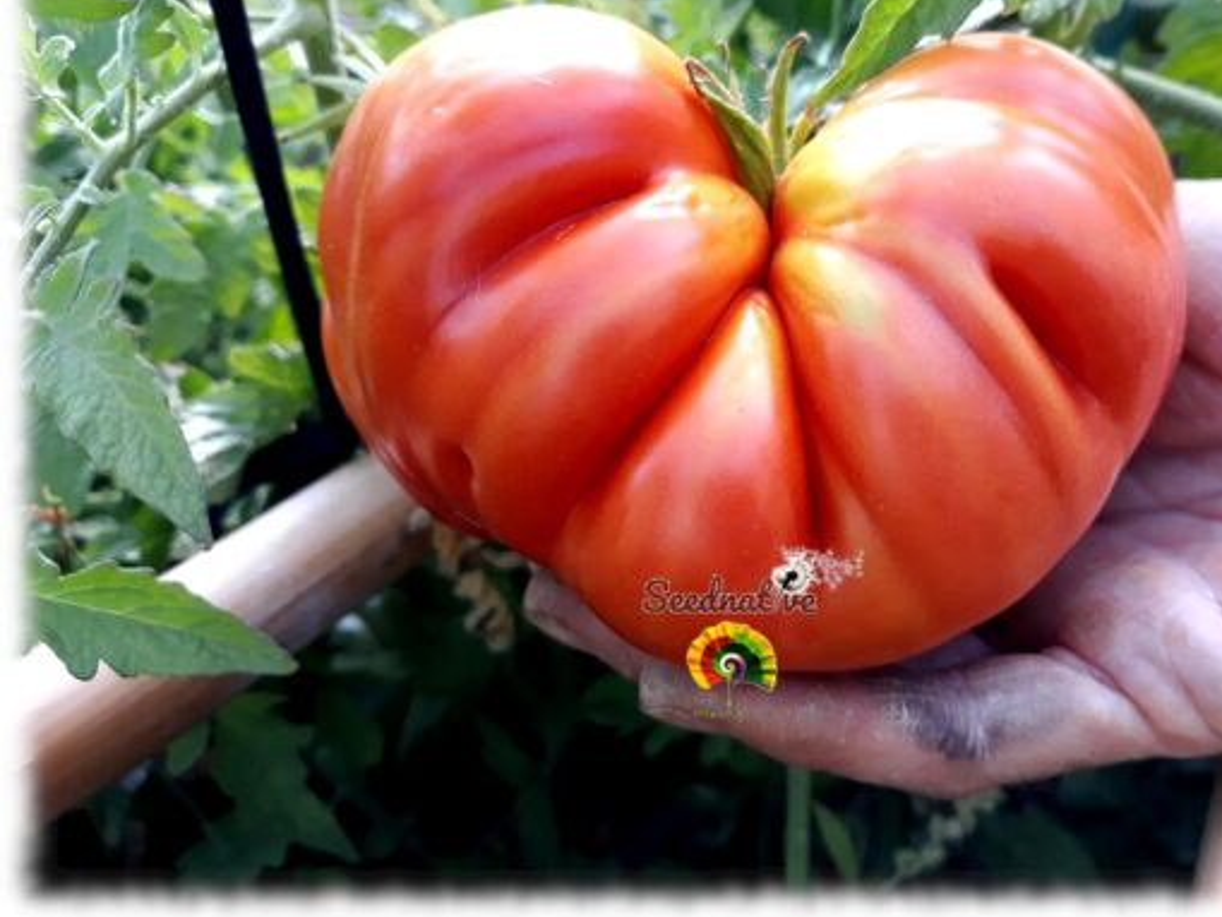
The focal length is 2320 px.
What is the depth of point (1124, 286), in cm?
33.9
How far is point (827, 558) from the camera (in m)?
0.334
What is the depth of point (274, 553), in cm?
39.3
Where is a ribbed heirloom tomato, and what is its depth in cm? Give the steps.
Pixel: (752, 325)
Opposite edges: (327, 274), (1170, 368)
Apparent size = √((1170 − 327)² + (368 − 274)²) = 848 px
Actual size ≈ 12.3 cm
Depth = focal length × actual size / apparent size = 2320 × 12.3 / 848 = 33.7 cm
